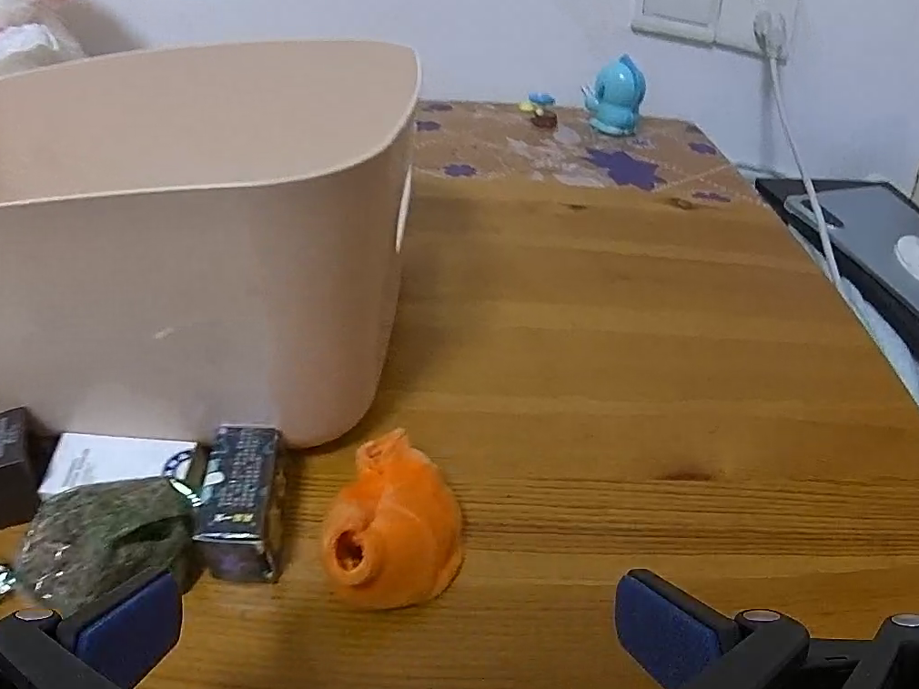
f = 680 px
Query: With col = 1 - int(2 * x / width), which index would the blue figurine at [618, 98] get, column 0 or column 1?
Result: column 0
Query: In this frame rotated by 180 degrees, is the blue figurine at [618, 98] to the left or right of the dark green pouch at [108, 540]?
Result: left
